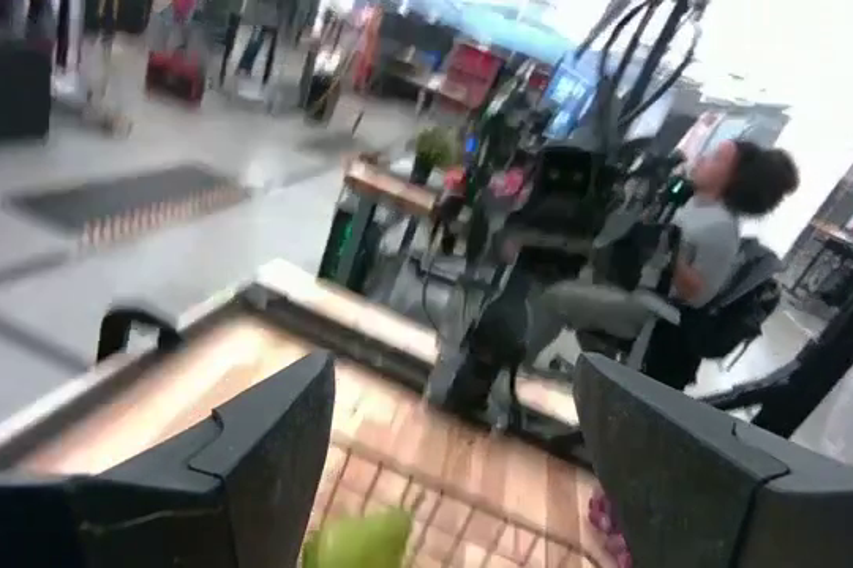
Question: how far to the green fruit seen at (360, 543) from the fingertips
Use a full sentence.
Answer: Right now, the green fruit seen at (360, 543) is 0.342 meters from the gripper tips.

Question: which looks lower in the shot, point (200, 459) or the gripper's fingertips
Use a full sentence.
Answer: Point (200, 459) is lower in the shot.

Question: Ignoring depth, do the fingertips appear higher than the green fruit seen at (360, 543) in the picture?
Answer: Yes.

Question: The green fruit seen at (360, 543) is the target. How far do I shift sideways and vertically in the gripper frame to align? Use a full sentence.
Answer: To center the green fruit seen at (360, 543) on the tool axis, the gripper moves 0.056 meters to the left and 0.266 meters down.

